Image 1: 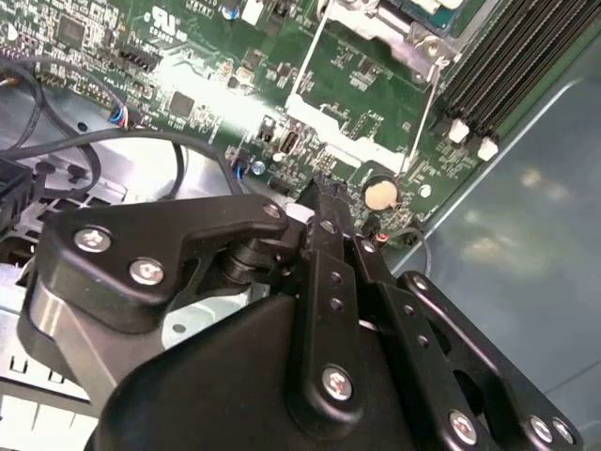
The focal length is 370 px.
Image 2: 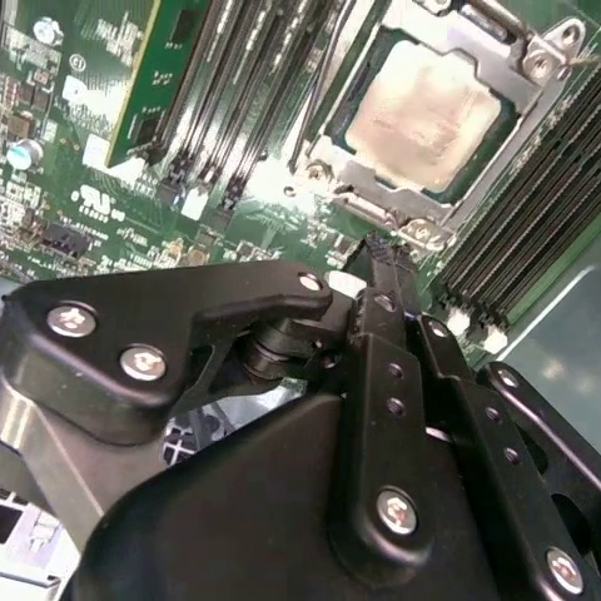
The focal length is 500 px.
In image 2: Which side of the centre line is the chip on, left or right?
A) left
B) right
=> B
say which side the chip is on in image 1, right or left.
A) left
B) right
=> A
